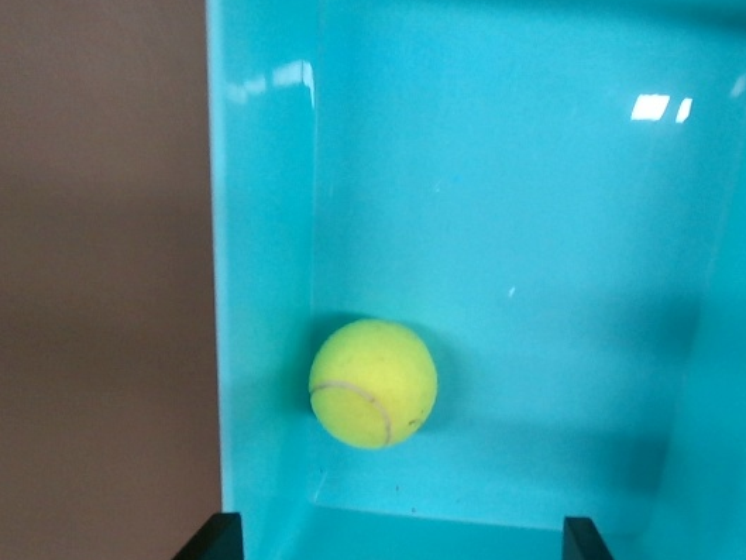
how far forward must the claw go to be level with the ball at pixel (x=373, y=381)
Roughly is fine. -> 8 cm.
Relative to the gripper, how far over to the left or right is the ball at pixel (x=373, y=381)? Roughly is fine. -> Left: 2 cm.
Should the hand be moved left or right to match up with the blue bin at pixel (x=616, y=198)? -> Right.
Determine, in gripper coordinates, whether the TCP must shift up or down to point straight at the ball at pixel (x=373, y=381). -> Up.
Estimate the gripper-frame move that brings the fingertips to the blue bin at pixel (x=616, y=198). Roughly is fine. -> Right: 9 cm / up: 11 cm / forward: 11 cm.
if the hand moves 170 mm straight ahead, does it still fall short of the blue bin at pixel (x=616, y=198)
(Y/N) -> N.
